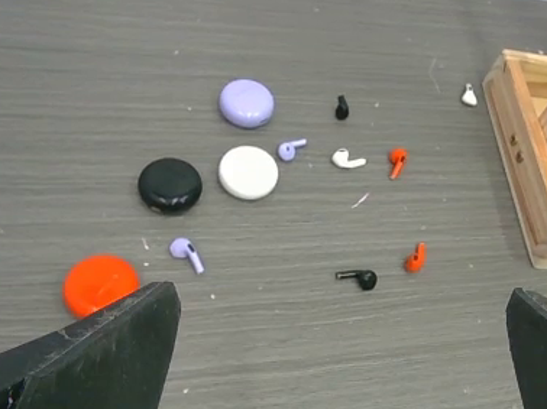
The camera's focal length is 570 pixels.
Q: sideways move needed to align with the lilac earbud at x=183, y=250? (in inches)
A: I'd say 4.9 inches left.
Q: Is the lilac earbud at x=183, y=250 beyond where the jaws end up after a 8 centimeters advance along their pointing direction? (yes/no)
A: yes
